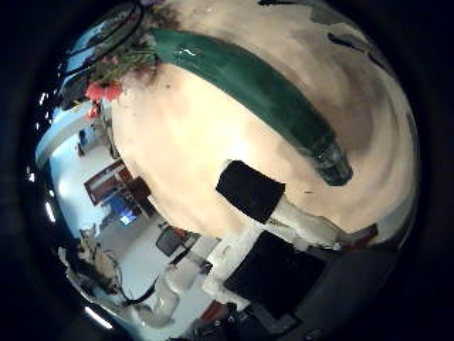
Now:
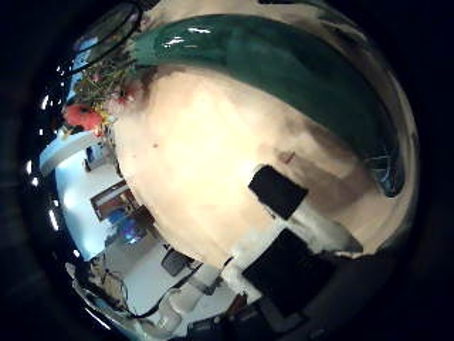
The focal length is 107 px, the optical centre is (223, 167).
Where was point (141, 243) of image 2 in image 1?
[136, 223]
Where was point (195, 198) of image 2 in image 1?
[207, 135]
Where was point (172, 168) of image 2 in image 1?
[185, 105]
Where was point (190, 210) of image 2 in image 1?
[198, 156]
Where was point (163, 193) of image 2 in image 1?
[166, 146]
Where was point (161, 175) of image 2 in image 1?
[167, 121]
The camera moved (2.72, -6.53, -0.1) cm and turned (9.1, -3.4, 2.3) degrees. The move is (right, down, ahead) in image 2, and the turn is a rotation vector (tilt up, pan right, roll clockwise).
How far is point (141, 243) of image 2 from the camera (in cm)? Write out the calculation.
Match in image 1: (136, 223)
Lens distortion: too large to triangulate
Depth ~ 173.1 cm
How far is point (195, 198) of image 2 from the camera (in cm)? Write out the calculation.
Match in image 1: (207, 135)
Lens distortion: small
Corrected for the turn = (207, 135) rotated by (-9.1, 3.4, -2.3) degrees = (213, 153)
Disparity in y = 153 - 198 = -45 px
Pixels from centre = 153 - 167 = -14 px
Depth = (focal length * move down - pixels from centre * move ahead) / disparity = (107 * (-6.53) - (-14) * (-0.1)) / (-45) = (-698.71 - 1.4) / (-45) = -700.11 / (-45) = 15.6 cm
